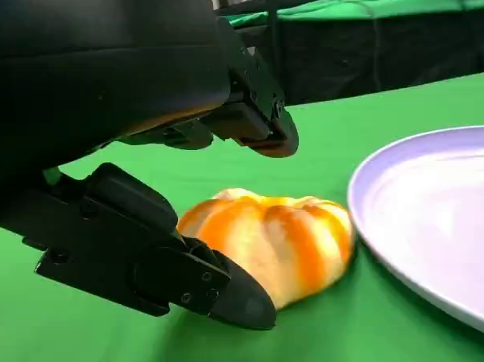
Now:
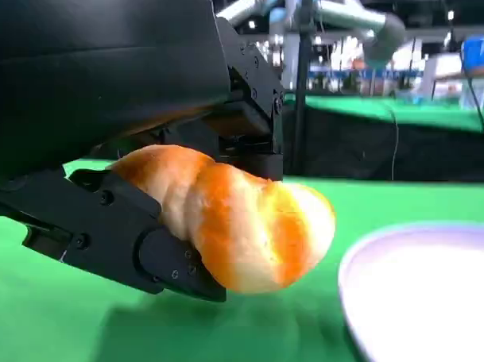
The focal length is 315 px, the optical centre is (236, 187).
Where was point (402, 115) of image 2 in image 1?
[379, 9]
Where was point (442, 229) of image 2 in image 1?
[430, 137]
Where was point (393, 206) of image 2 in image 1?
[383, 117]
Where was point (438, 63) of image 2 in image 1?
out of view
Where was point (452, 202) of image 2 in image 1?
[436, 100]
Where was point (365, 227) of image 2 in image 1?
[361, 144]
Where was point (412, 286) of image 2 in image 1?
[409, 192]
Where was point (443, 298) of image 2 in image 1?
[435, 198]
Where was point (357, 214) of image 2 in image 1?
[352, 132]
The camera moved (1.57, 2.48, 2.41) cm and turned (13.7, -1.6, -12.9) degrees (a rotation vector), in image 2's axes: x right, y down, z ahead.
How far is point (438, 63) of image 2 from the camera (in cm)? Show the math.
Same point in image 1: out of view, so can't triangulate
Depth: about 164.4 cm
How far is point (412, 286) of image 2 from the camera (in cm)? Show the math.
Same point in image 1: (409, 192)
Lens distortion: small
With the camera's turn undone = (409, 192) rotated by (-13.7, 1.6, 12.9) degrees = (415, 312)
Parallax in y = 312 - 286 = 26 px
Pixels from centre = 312 - 187 = 125 px
Depth = (focal length * move down - pixels from centre * move ahead) / parallax = (315 * 2.48 - 125 * 2.41) / 26 = (781.2 - 301.25) / 26 = 479.95 / 26 = 18.5 cm
